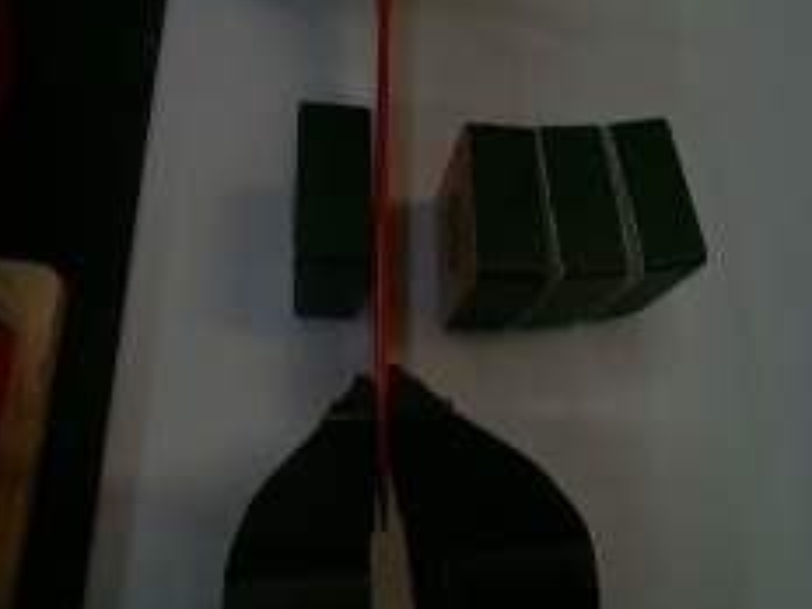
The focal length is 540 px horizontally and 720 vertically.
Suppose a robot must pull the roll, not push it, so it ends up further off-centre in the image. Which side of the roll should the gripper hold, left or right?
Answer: right
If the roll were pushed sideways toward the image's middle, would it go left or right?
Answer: left
